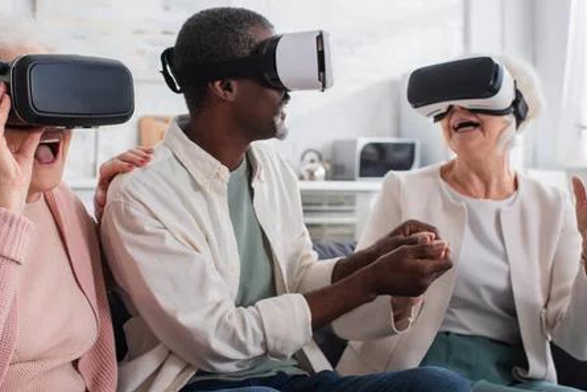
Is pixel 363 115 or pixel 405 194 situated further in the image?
pixel 363 115

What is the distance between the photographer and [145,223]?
5.02ft

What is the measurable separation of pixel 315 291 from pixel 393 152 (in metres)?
3.43

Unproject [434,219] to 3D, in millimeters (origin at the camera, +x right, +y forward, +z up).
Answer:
(330, 2019, -55)

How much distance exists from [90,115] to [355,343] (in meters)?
0.98

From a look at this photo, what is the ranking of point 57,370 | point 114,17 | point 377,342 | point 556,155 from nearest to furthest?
point 57,370 → point 377,342 → point 114,17 → point 556,155

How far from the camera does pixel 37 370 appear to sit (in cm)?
135

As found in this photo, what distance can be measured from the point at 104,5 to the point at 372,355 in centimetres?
316

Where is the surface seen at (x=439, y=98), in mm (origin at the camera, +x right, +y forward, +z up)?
(332, 1952, 222)

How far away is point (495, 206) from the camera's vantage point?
204 centimetres

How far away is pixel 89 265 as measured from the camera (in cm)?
152

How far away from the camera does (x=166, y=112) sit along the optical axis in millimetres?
4738

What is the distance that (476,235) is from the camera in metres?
2.02

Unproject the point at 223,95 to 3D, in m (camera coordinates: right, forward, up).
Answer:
(-0.14, 1.70, 0.20)

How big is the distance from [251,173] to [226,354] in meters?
0.44

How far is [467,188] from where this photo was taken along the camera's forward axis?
208 centimetres

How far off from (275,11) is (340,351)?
3284 mm

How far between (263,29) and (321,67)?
0.17 m

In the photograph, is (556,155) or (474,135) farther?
(556,155)

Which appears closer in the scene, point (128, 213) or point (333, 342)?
point (128, 213)

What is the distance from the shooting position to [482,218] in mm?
2024

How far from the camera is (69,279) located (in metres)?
1.46

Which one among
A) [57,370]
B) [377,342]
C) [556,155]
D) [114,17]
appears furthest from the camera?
[556,155]
